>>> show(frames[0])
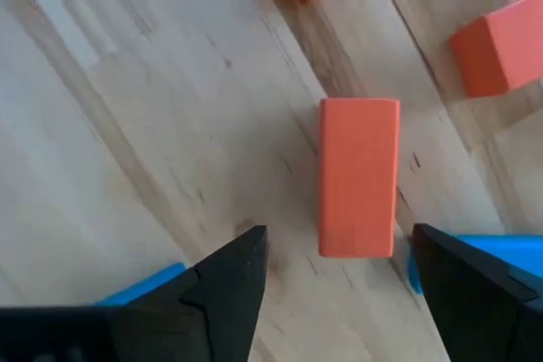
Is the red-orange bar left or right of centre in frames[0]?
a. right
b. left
a
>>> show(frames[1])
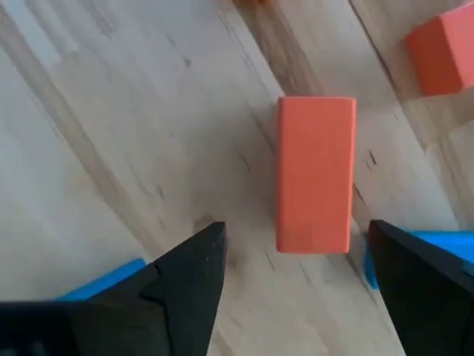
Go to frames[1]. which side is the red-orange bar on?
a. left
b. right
b
